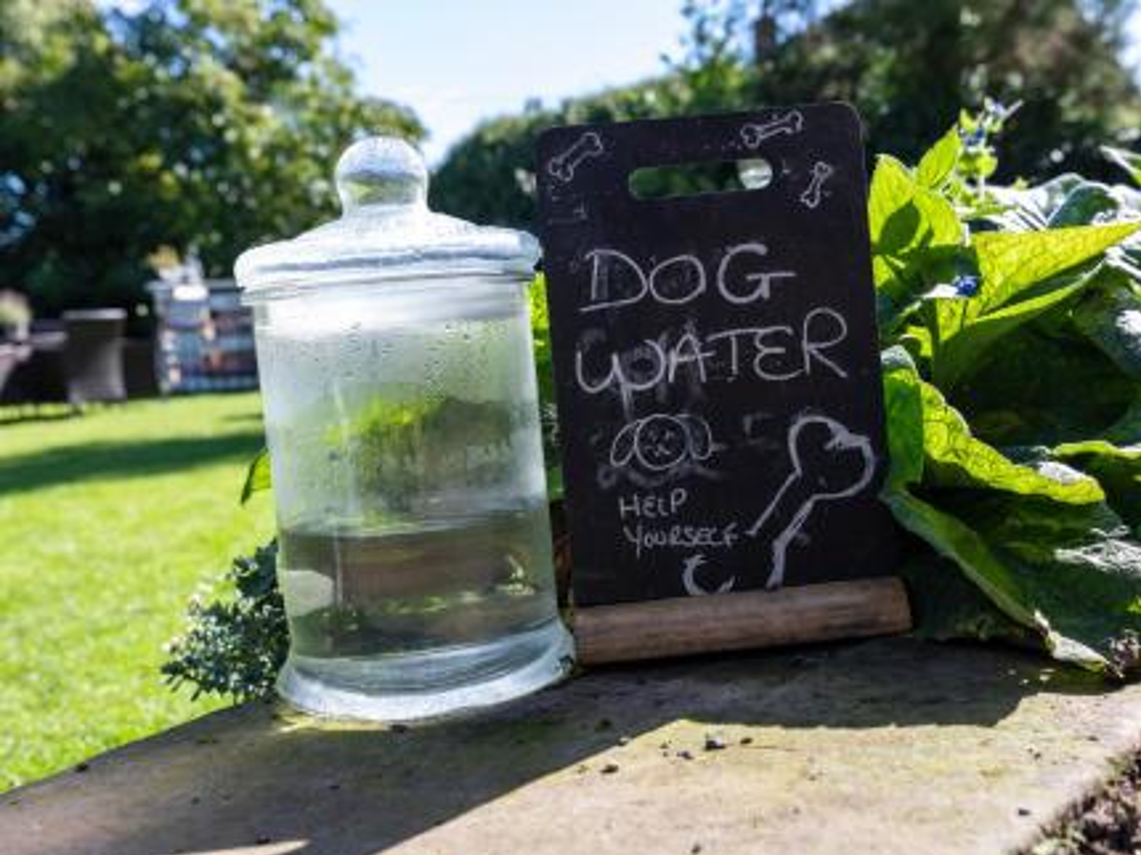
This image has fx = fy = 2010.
| Distance (the glass jar at (407, 452), the wooden sign stand at (717, 386)) | 158 millimeters |
| the wooden sign stand at (717, 386) depth value | 1005 millimeters |
| estimated depth of the jar lid at (383, 234) | 961 millimeters |
| Euclidean distance the large green leaf at (1022, 532) to the spot at (717, 248) | 207 millimeters |
| estimated depth of the large green leaf at (1022, 532) | 993 millimeters |
